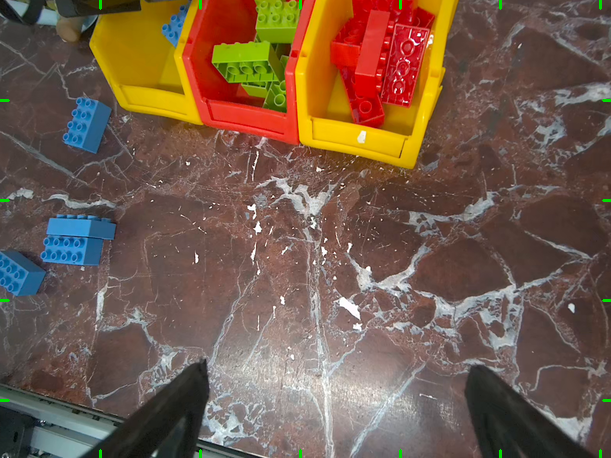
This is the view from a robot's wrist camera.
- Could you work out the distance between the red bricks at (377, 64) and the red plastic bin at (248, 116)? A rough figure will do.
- I get 0.14 m.
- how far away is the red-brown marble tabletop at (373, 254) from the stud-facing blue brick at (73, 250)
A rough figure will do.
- About 0.37 m, straight-line.
